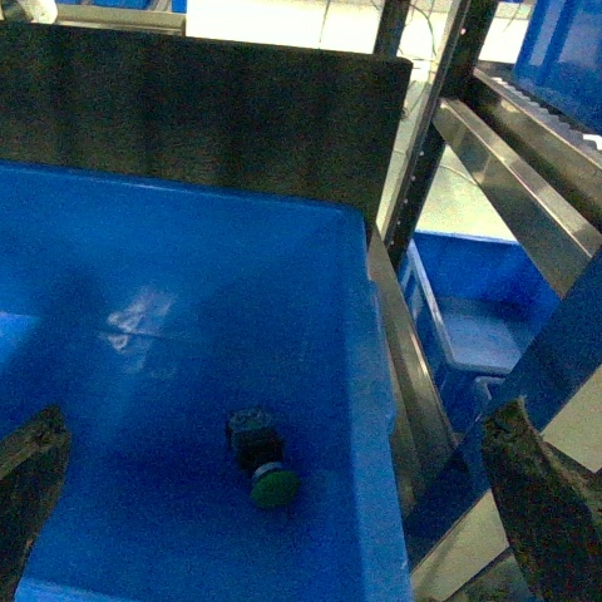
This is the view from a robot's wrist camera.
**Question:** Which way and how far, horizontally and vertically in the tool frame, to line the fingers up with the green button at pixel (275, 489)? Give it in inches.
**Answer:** 0.9 in to the right and 8.6 in down

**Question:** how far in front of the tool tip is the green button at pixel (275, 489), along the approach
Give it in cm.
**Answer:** approximately 17.0 cm

